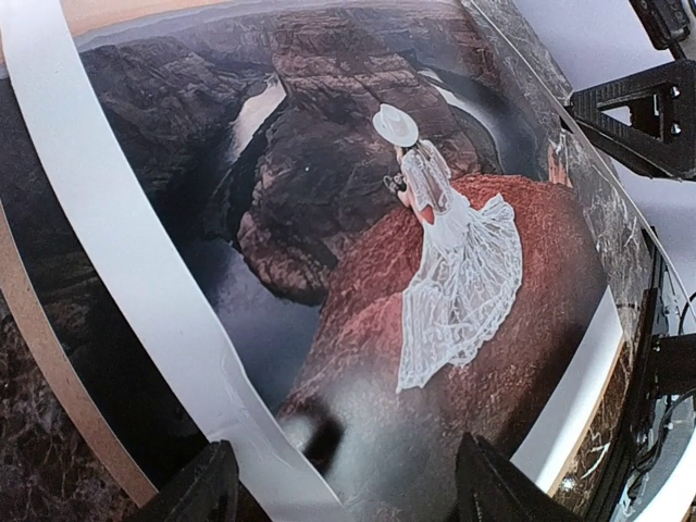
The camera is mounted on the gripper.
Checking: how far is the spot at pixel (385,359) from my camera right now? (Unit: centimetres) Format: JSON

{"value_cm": 13.0}

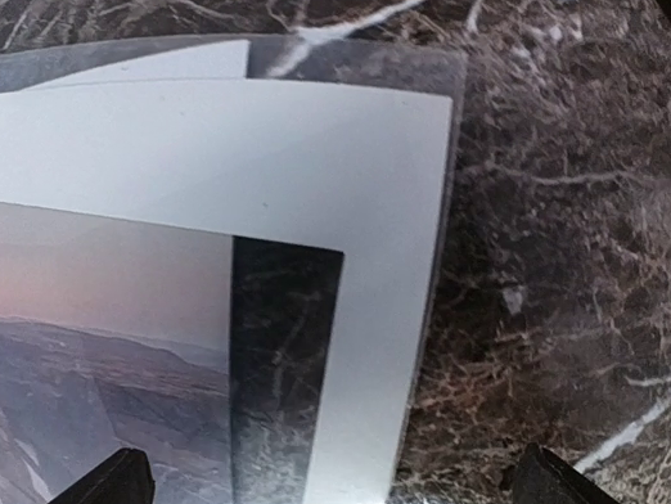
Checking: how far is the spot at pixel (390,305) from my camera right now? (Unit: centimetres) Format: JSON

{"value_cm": 12.3}

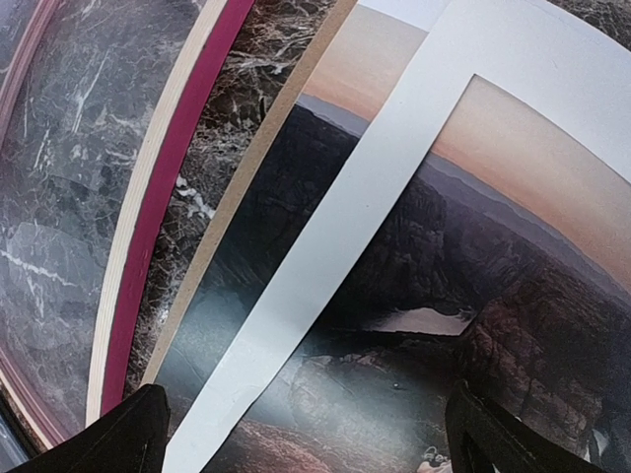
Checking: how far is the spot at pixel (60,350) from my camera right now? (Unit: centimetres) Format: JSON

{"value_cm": 21.0}

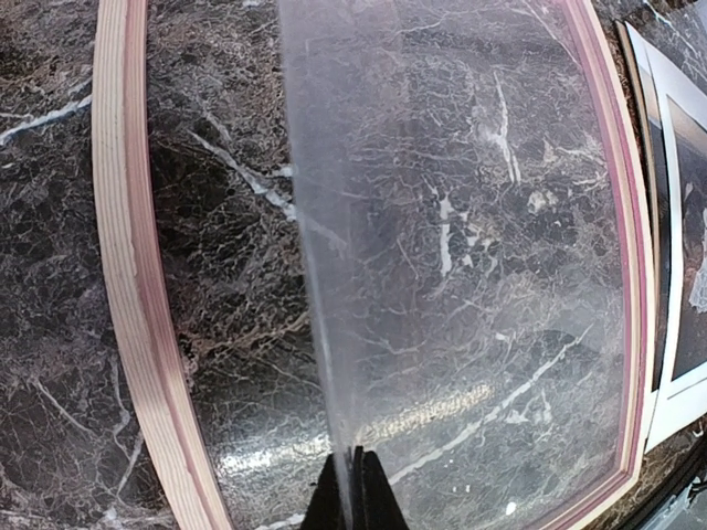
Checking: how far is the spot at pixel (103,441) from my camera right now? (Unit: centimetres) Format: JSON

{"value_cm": 13.7}

